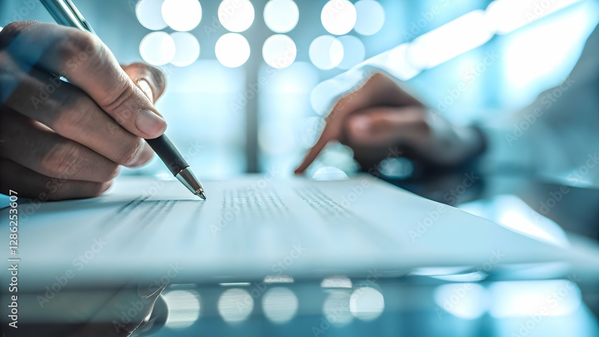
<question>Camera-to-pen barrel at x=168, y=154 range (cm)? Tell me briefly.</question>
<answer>Close to 20.1 centimetres.</answer>
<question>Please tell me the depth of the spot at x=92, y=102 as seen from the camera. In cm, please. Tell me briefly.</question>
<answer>The camera is 17.6 centimetres from the spot at x=92, y=102.</answer>
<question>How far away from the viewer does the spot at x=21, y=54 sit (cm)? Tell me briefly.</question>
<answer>About 16.3 centimetres from the camera.</answer>
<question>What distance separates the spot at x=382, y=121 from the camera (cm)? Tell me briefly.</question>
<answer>Roughly 29.2 centimetres from the viewpoint.</answer>
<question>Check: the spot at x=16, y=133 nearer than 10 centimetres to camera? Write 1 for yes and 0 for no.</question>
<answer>0</answer>
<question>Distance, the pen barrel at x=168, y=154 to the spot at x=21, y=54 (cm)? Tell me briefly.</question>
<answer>roughly 7.8 centimetres</answer>
